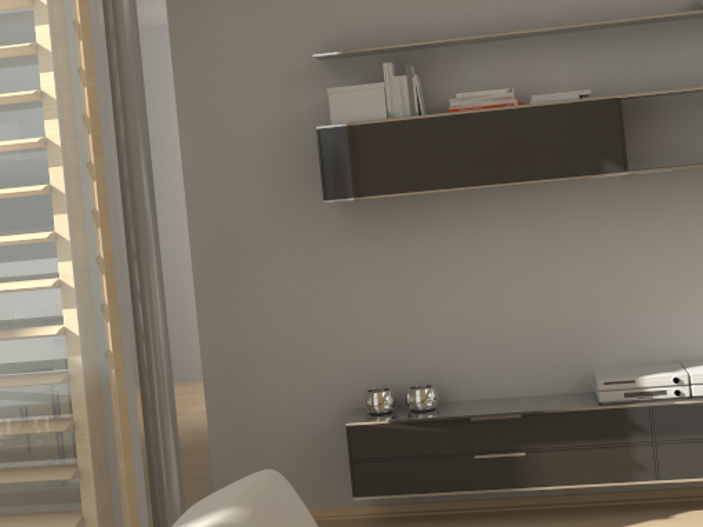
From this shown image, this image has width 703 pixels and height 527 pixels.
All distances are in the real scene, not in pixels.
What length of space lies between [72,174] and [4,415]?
2.99 feet

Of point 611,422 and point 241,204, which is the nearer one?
point 611,422

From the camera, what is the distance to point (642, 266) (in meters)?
5.09

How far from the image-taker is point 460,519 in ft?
16.9

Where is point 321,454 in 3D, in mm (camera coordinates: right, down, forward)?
(-132, 814, 5323)

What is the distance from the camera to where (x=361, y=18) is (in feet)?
16.9

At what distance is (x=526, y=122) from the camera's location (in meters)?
4.80

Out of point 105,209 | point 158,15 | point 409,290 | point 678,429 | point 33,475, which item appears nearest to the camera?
point 33,475

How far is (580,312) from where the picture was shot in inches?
202

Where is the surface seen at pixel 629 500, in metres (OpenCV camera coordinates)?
(1.14, 0.97, 5.16)

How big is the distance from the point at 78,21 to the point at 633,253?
2.47 m

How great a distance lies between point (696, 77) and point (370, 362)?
5.87 ft

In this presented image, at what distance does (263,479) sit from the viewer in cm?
261

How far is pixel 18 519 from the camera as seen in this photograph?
3211mm

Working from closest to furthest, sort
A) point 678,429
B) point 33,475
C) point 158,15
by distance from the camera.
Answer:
1. point 33,475
2. point 678,429
3. point 158,15

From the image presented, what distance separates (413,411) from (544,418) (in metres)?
0.54

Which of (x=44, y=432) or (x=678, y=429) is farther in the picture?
(x=678, y=429)

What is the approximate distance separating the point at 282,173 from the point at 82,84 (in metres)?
1.44

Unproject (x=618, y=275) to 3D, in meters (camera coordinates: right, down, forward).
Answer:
(1.10, 0.04, 5.10)

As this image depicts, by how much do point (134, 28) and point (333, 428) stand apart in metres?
1.95

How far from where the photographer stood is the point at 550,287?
514cm

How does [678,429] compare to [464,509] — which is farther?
[464,509]

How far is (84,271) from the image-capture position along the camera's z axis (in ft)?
12.6
